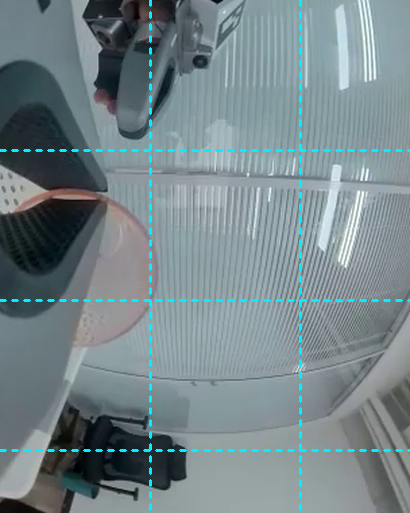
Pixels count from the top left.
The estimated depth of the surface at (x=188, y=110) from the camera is 49 centimetres.
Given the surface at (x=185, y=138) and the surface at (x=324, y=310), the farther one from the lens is the surface at (x=324, y=310).
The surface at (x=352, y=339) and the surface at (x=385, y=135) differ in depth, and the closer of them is the surface at (x=385, y=135).
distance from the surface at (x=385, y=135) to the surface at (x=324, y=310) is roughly 79 centimetres
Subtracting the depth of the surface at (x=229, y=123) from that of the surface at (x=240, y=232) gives 18 centimetres.
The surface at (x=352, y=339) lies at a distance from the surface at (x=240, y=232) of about 101 centimetres.
